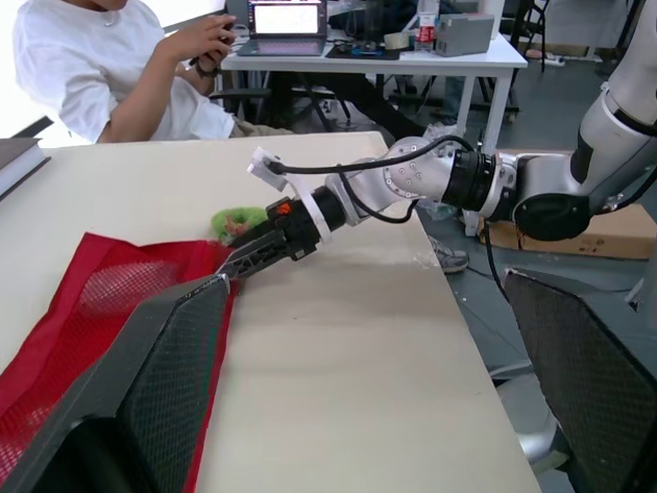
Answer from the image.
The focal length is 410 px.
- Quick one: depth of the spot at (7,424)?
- 29.2 centimetres
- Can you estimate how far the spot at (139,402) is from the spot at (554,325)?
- 7.7 centimetres
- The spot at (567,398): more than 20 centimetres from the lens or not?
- nope
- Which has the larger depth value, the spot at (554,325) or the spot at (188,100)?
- the spot at (188,100)
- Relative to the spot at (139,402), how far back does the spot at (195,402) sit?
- 2.1 centimetres
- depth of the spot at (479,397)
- 32.0 centimetres
